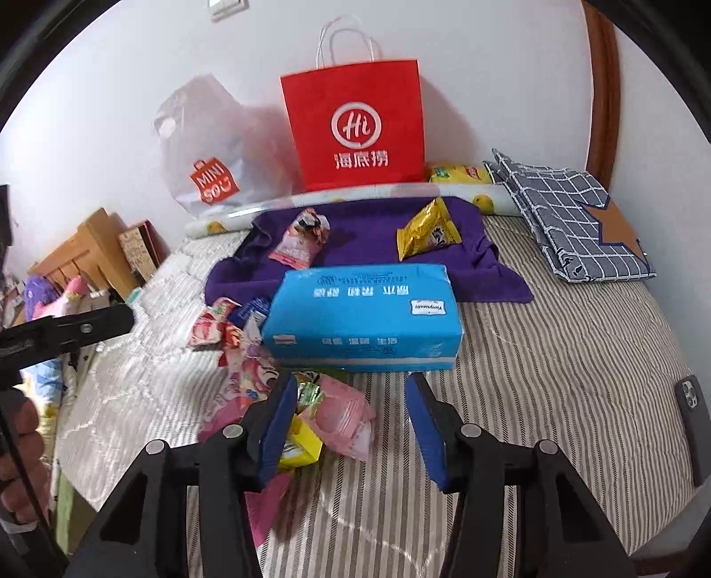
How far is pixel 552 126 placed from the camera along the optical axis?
1.239 ft

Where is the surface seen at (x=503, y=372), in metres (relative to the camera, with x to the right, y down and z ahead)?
(0.138, 0.057, 0.216)

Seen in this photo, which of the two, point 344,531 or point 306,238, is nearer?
point 344,531

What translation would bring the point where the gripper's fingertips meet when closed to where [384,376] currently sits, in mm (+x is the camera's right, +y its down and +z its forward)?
(28, 22, 103)

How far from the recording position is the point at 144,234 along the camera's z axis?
660 millimetres

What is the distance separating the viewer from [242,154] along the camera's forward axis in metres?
0.399

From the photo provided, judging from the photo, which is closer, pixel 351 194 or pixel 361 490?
pixel 361 490

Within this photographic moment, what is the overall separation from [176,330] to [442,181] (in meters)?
0.497

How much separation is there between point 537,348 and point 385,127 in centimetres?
39.7

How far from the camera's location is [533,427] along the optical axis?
0.171 metres

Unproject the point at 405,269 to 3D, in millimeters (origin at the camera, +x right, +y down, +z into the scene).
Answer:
(49, -35, 240)

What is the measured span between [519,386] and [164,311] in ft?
1.516

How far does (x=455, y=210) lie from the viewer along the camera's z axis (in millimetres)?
387

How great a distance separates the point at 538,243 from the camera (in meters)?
0.346

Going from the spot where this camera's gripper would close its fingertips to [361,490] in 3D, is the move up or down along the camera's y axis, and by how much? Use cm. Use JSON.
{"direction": "down", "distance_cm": 9.3}

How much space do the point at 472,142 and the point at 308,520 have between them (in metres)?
0.659

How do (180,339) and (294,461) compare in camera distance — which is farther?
(180,339)

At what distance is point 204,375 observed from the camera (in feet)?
0.831

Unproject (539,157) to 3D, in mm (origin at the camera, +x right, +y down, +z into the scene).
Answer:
(433, -348, 443)

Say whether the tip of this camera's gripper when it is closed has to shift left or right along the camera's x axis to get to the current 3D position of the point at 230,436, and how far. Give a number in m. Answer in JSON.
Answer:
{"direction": "left", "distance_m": 0.037}

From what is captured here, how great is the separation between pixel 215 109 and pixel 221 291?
1.091ft

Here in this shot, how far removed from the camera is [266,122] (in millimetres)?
464

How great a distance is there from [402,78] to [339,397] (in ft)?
1.470

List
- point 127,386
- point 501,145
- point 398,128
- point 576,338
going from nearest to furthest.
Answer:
point 576,338
point 127,386
point 398,128
point 501,145

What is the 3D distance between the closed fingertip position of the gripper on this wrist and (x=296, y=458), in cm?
6.2

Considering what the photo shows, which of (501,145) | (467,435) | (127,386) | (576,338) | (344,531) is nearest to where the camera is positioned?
(467,435)

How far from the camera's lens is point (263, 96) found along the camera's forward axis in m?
0.420
